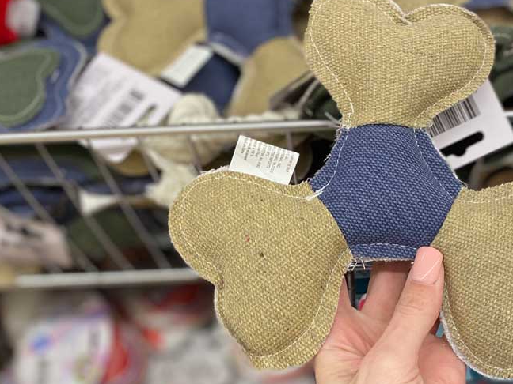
> From this vantage point, how far off is the hanging price tag at 22,240 in millimetres?
632 mm
> Of the burlap dog toy at 390,203 and the white price tag at 117,103, which one is farther from the camera?
the white price tag
> Along the viewing direction, how far away is the surface at 339,367 in millimetres?
470 mm
> Is the surface at 454,65 in excess of 200 mm from the lens?
yes
> Length of the straight line joining the burlap dog toy at 390,203 and the white price tag at 117,103 in millimetres?
235 mm
> Looking at this photo, what's the depth of the surface at 123,28 in millimetres?
624 mm
